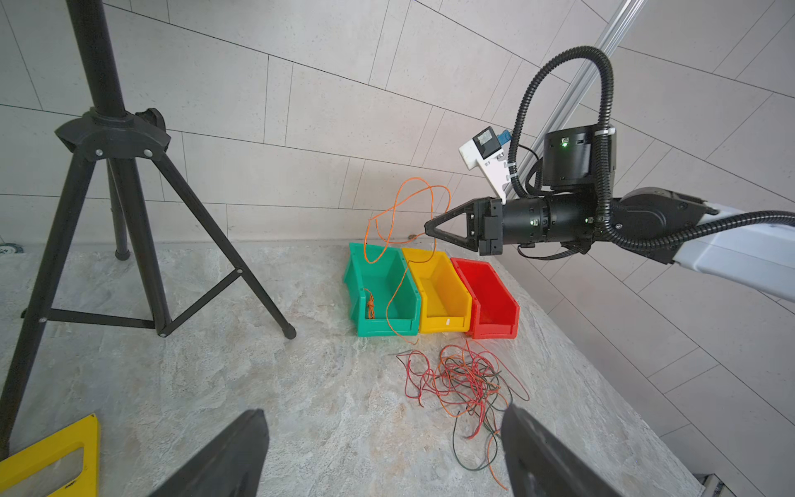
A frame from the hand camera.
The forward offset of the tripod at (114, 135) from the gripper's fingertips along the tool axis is 17.9cm.
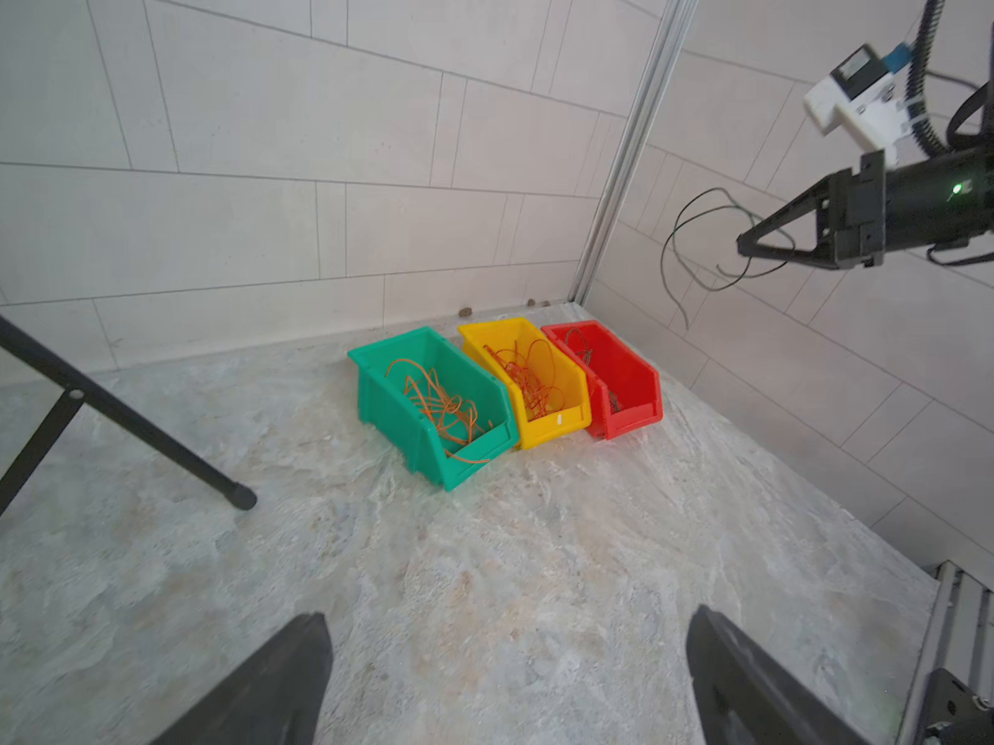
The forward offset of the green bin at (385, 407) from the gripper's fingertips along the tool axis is 33.8cm.
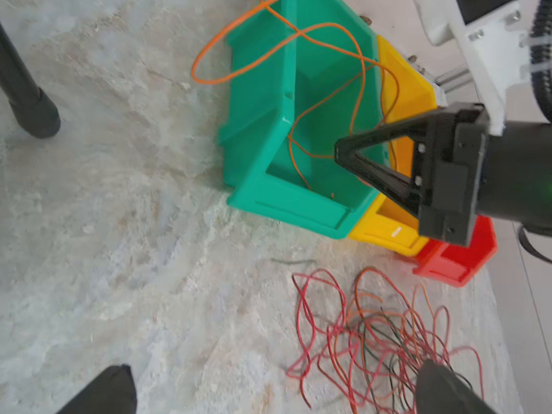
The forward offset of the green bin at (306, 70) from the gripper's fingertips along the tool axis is 31.0cm.
